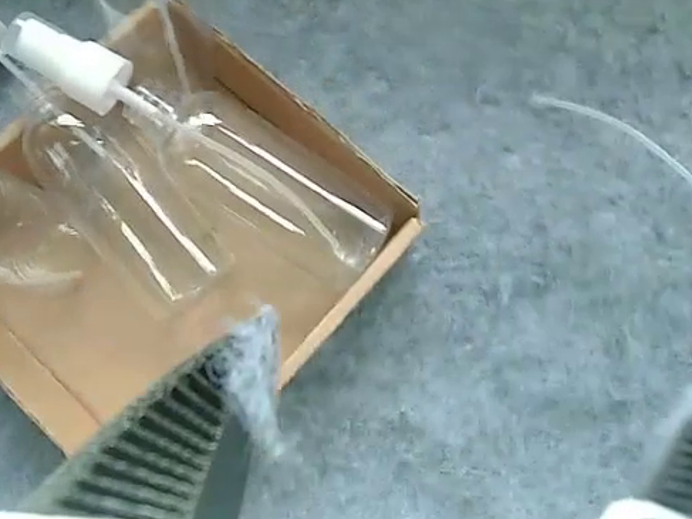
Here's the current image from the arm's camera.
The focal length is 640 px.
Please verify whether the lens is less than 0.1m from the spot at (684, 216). no
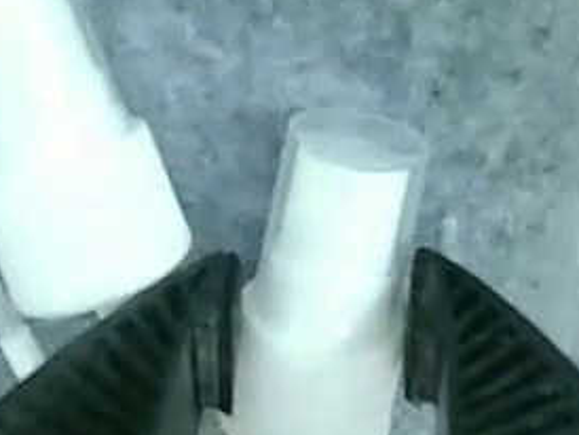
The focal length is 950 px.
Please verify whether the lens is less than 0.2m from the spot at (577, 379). yes
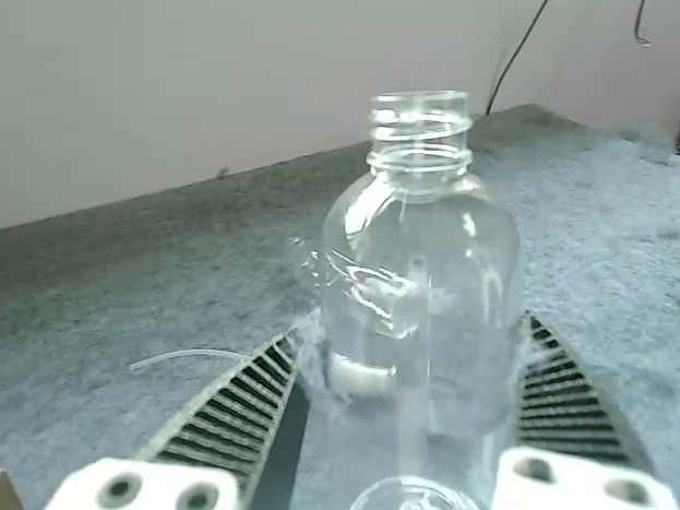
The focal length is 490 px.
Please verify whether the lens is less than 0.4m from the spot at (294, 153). no
